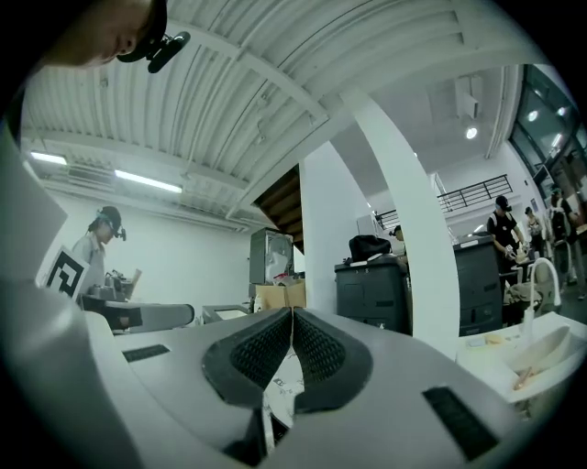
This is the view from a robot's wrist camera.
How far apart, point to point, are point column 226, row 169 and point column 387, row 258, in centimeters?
They're about 243.0 cm apart.
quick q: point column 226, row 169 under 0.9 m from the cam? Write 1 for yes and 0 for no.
0
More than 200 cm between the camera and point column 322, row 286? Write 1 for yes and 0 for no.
0
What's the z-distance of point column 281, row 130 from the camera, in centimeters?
The camera is 143.3 cm from point column 281, row 130.
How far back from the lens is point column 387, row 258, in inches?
Close to 32.7 in.
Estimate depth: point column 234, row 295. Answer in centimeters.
Somewhere near 303.3 cm.
